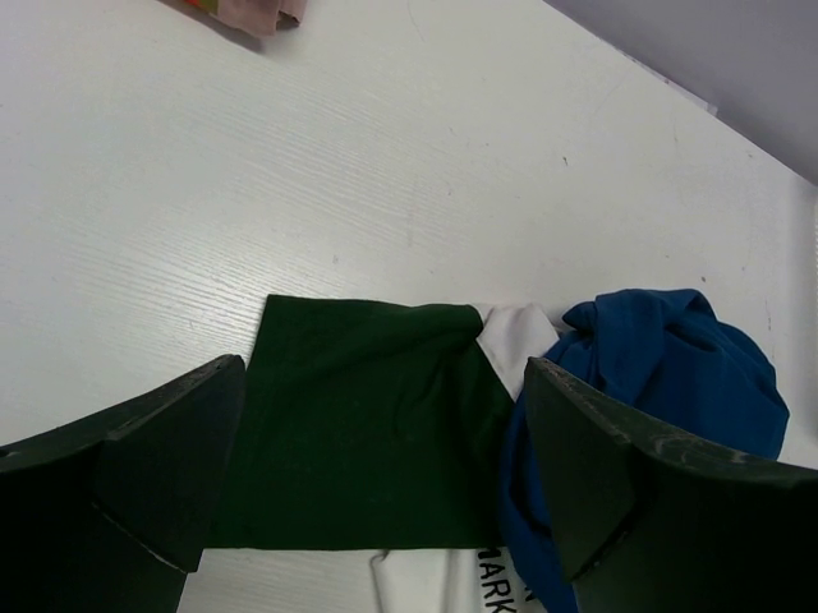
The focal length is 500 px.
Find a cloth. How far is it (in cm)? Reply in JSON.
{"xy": [378, 408], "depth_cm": 36.0}
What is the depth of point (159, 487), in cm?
9.9
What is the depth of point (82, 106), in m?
0.323
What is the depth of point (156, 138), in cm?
33.8
